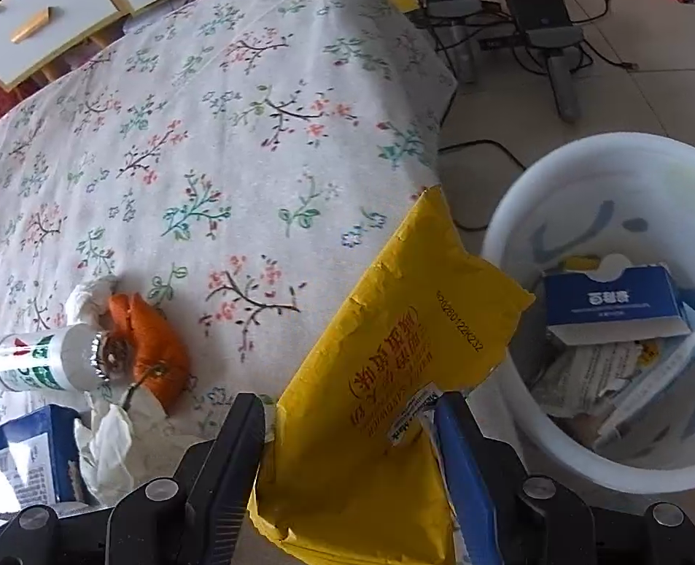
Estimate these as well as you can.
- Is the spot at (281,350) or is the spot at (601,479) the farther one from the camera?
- the spot at (281,350)
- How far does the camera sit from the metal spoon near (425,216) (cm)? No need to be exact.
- metal spoon not visible
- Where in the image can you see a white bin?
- (523,214)
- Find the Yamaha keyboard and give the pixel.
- Yamaha keyboard not visible
